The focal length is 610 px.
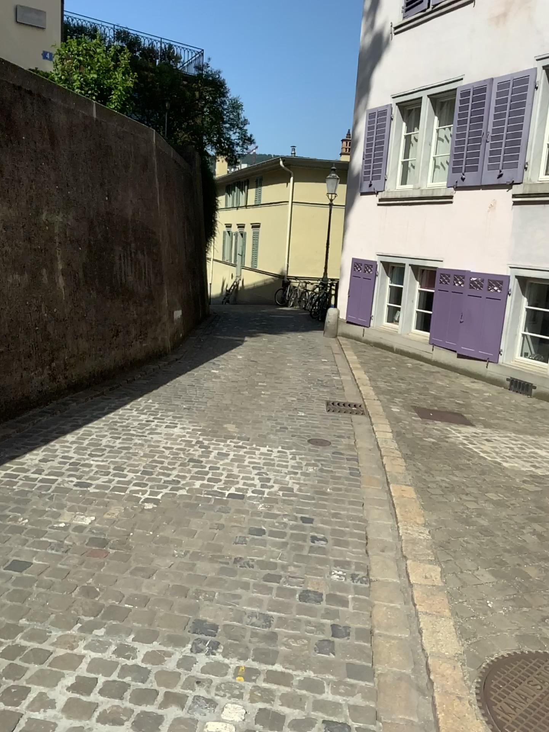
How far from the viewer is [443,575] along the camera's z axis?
9.15 feet

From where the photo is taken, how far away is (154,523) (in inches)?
121

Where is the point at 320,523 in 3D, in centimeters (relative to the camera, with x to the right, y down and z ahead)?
(24, 84, 325)

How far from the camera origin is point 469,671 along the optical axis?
6.97 feet

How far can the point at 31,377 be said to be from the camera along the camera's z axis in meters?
4.74

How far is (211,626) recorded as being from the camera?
7.46 feet

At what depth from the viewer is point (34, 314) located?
4.81m

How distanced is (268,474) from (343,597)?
4.70ft

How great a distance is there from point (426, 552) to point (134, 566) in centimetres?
137

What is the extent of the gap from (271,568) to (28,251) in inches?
131

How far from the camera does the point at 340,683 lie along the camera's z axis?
6.70 ft

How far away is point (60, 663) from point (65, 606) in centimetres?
33

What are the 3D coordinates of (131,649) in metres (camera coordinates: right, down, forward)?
(-0.49, 0.97, 2.10)

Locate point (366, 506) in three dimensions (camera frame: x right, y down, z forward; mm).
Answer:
(526, 807, 3514)

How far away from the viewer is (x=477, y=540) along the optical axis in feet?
10.4

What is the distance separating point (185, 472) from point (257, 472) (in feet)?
1.51

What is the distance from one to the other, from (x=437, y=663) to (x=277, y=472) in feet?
6.50

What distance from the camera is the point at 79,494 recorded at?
10.9 ft
